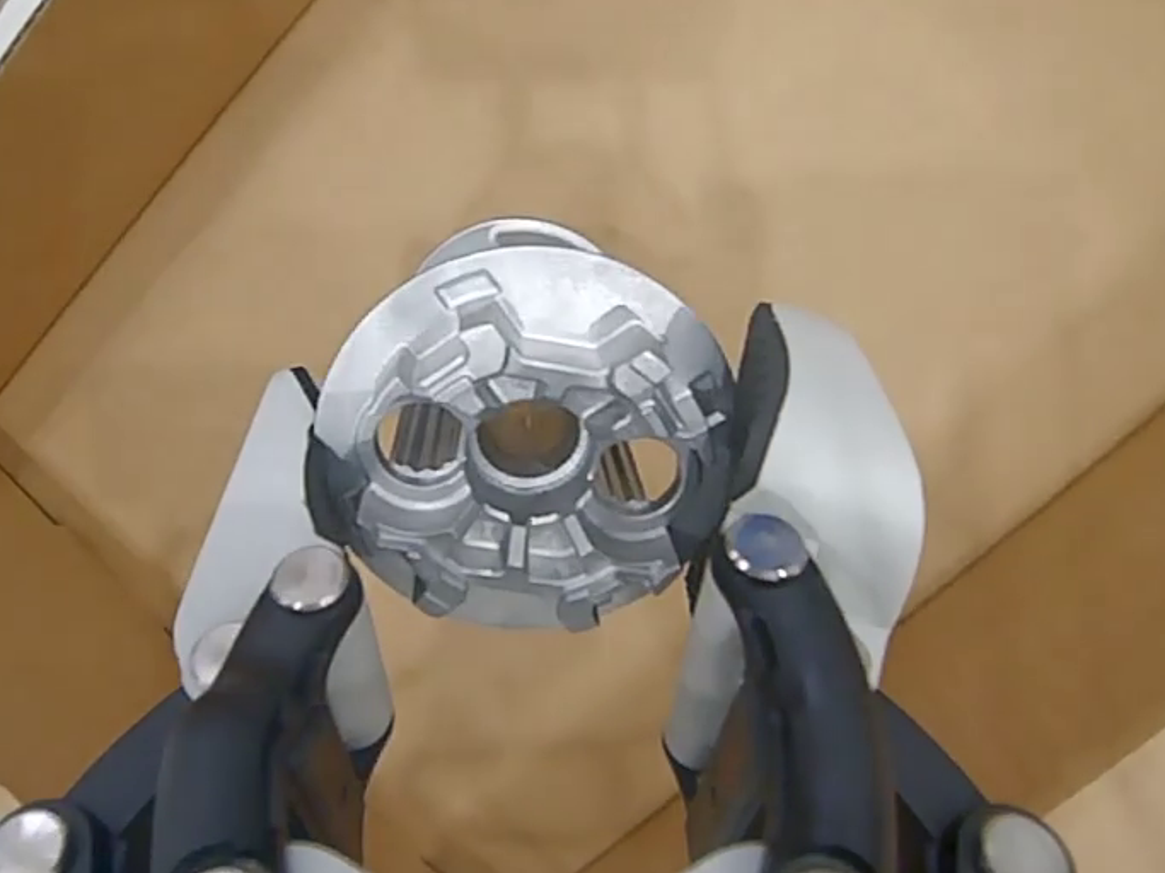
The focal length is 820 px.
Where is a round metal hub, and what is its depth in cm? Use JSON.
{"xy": [515, 473], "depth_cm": 11.1}
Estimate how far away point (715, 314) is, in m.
0.19
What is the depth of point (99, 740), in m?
0.17
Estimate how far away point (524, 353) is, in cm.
10.5
